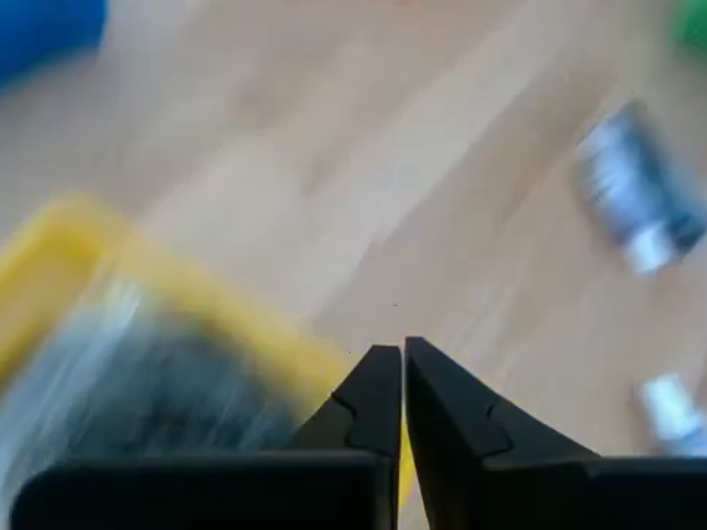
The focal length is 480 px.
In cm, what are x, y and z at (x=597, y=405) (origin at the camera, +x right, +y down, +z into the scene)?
(12.5, 7.2, 24.2)

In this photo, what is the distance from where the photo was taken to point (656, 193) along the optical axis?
291mm

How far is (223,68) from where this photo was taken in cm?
27.7

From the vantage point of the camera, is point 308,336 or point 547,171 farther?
point 547,171

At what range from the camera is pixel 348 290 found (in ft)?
0.776

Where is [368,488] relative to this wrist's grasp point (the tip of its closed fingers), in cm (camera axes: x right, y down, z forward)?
(-0.9, -0.4, -7.4)

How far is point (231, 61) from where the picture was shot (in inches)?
11.07

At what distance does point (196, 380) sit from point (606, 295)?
0.226m

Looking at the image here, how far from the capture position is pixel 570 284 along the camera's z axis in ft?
0.886

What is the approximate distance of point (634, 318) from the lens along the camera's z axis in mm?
271

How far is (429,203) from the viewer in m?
0.271

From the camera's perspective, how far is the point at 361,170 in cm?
27.0

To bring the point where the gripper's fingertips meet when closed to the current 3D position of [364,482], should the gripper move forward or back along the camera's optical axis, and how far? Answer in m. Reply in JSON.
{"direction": "back", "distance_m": 0.074}

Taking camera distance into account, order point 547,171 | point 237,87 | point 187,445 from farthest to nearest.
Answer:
point 547,171 > point 237,87 > point 187,445

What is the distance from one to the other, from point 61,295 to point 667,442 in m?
0.293

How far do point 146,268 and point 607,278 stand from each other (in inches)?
9.88

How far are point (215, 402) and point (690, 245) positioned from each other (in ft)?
0.983

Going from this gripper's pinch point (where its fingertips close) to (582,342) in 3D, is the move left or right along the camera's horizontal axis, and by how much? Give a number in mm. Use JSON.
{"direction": "right", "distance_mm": 113}

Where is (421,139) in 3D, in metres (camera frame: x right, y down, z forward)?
(0.041, -0.076, 0.290)

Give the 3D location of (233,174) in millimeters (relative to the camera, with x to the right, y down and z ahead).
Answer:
(-63, -47, 249)

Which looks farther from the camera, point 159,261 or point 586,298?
point 586,298

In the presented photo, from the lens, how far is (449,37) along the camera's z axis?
336 mm

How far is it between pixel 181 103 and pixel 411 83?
0.468ft

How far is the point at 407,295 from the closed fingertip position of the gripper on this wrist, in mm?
135

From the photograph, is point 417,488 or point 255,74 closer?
point 417,488

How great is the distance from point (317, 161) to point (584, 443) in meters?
0.200

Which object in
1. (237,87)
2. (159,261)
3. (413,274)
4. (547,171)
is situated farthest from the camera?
(547,171)
